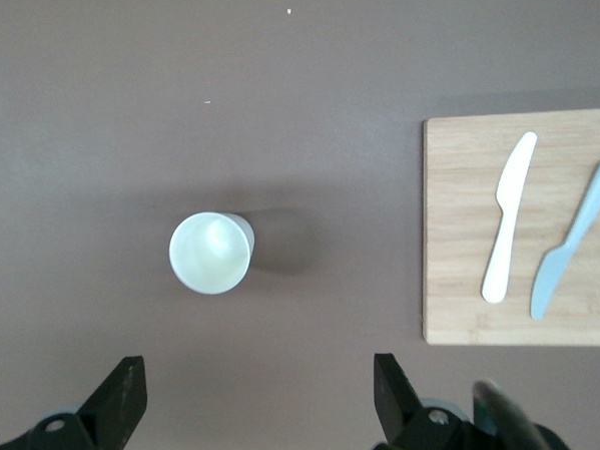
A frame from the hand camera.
### Where do I need to move, side to side and up and down, to be pointing at the cup at (212, 243)?
6.6 centimetres left, 0.2 centimetres up

### I'd like to know the vertical offset, gripper frame, from my fingers' line to the wooden board at (468, 149).
10.2 centimetres up

### Give me the side offset to the wooden board at (468, 149), measured from the fingertips.
19.6 centimetres right

